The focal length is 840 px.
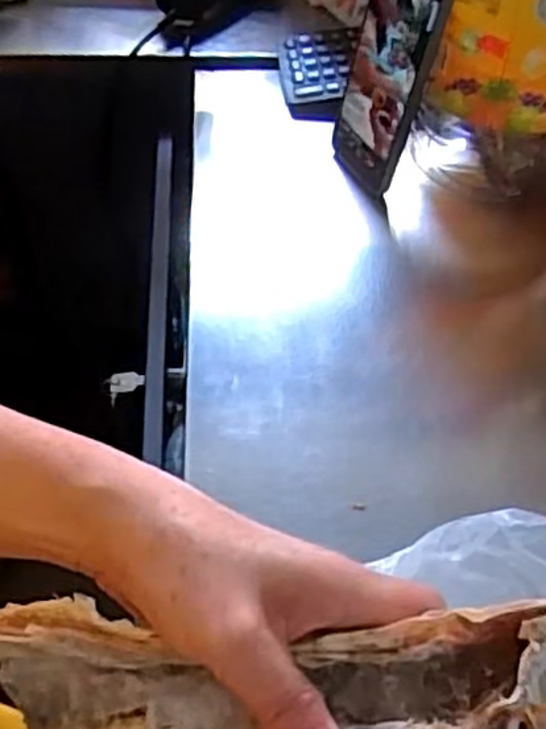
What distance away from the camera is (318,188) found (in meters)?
1.008

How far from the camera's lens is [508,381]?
81.6 cm

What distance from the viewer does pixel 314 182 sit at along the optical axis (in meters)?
1.002

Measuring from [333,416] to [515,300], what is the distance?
22.8 cm

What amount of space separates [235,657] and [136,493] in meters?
0.063

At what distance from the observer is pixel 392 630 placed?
293mm

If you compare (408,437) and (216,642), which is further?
(408,437)

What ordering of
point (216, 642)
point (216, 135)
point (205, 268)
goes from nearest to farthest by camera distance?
point (216, 642)
point (216, 135)
point (205, 268)

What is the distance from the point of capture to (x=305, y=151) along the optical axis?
0.968 metres

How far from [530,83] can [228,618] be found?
0.422m

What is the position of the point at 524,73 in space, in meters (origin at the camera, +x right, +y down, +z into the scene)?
(0.164, -0.189, 0.535)

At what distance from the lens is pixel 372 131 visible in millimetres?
619

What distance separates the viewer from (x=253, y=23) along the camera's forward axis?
0.760 meters

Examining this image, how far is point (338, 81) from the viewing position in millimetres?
693

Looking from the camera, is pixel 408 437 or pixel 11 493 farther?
pixel 408 437

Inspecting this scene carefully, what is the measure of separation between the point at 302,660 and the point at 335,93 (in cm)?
51.7

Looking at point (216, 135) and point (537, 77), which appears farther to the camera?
point (216, 135)

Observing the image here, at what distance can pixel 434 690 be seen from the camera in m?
0.297

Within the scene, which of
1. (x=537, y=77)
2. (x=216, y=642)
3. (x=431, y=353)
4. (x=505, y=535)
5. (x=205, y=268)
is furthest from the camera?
(x=205, y=268)

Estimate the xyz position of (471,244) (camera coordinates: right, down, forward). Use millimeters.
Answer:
(179, -108, 749)

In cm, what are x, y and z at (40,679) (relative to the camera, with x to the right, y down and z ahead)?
(-8.0, 10.9, 30.2)

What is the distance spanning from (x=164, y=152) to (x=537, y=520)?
19.02 inches

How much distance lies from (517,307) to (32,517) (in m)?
0.582
